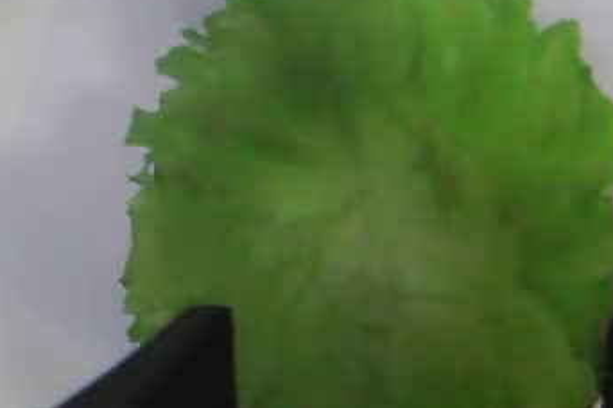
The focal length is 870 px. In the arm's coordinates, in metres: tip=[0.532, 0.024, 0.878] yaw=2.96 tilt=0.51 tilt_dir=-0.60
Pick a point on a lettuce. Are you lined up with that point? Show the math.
Lettuce: pixel (388, 160)
Spot straight below the gripper: (492, 308)
Error right in the picture ≈ -0.021 m
Error up in the picture ≈ 0.023 m
Picture right, in the arm's axes = (cos(yaw), sin(yaw)) = (cos(2.96), sin(2.96)) = (-0.984, 0.181)
Picture up, in the arm's axes = (-sin(yaw), cos(yaw)) = (-0.181, -0.984)
Move = error right * picture right + error up * picture up = -0.021 * (-0.984, 0.181) + 0.023 * (-0.181, -0.984) = (0.017, -0.026) m
Goal = tip + move = (0.532, 0.024) + (0.017, -0.026) = (0.549, -0.002) m
Distance to move = sqrt(0.017^2 + (-0.026)^2) = 0.031 m
Lined up (within 0.02 m)? 0.031 >= 0.02, so no
